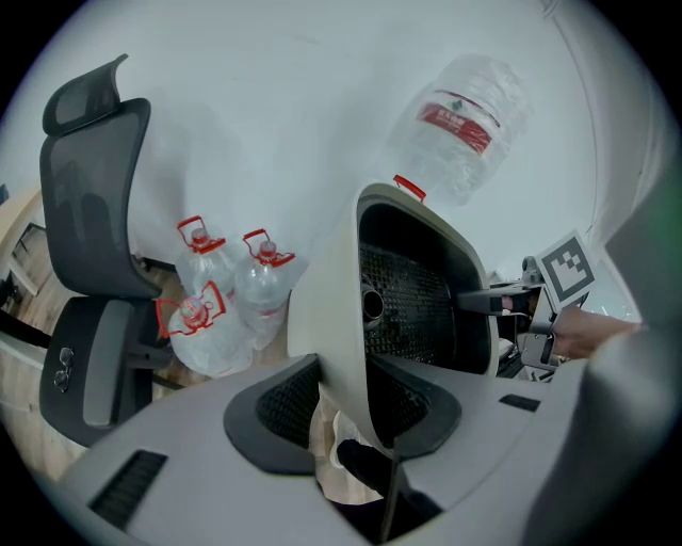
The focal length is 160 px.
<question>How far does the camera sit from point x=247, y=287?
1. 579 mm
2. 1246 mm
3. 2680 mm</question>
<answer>1</answer>
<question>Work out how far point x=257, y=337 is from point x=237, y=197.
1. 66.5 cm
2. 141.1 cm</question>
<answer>1</answer>
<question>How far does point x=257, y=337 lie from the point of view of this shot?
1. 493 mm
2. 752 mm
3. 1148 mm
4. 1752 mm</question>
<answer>2</answer>
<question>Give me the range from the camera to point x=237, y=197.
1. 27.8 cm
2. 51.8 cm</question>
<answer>2</answer>
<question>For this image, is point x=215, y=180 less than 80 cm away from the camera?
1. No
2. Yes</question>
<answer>2</answer>
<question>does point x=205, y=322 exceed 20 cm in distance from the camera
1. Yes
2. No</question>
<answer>1</answer>
